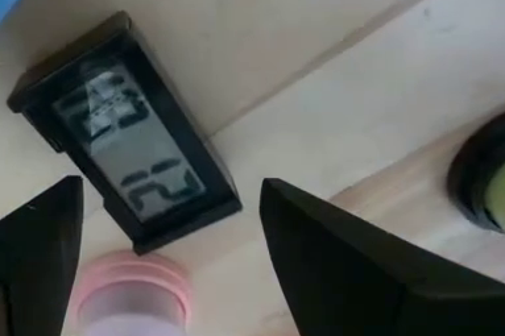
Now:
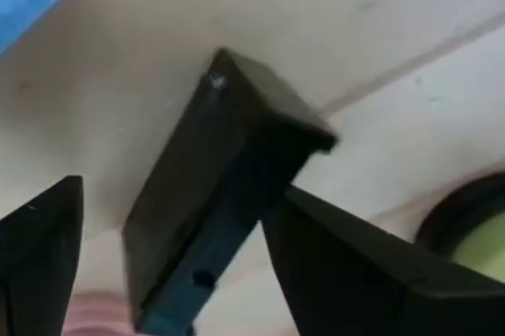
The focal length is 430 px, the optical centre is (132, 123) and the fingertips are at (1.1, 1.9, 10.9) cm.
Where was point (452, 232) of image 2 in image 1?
[485, 166]
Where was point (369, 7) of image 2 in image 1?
out of view
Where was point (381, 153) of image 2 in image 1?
[397, 90]
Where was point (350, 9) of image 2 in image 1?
out of view
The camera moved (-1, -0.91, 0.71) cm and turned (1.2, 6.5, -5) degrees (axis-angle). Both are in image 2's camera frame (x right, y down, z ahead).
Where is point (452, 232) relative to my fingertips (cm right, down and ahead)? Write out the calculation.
Same point in image 1: (485, 166)
Lens distortion: small
With the camera's turn undone = (485, 166) rotated by (-1.2, -6.5, 5) degrees = (406, 198)
Disparity in x = 406 − 452 = -46 px
Pixels from centre = 406 − 132 = 274 px
Depth = (focal length × move right − pixels from centre × move ahead) / disparity = (430 × (-1) − 274 × 0.71) / (-46) = (-430 − 194.54) / (-46) = -624.54 / (-46) = 13.6 cm
Right of the camera ≈ 10.3 cm
Down from the camera ≈ 3.5 cm
From the fingertips = (right, down, depth) − fingertips = (10.3, 3.5, 13.6) − (1.1, 1.9, 10.9) = (9.2, 1.6, 2.7) cm
Between the fingers? no
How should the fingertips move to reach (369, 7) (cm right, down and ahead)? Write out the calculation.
Same point in image 1: out of view, so can't triangulate
Estimated depth ≈ 10.3 cm
Right of the camera = (x − centre x) × depth / focal length = (369 − 132) × 10.3 / 430 = 5.7 cm
Down from the camera = (y − centre y) × depth / focal length = (7 − 123) × 10.3 / 430 = -2.8 cm
From the fingertips = (right, down, depth) − fingertips = (5.7, -2.8, 10.3) − (1.1, 1.9, 10.9) = (4.6, -4.7, -0.6) cm
Between the fingers? no
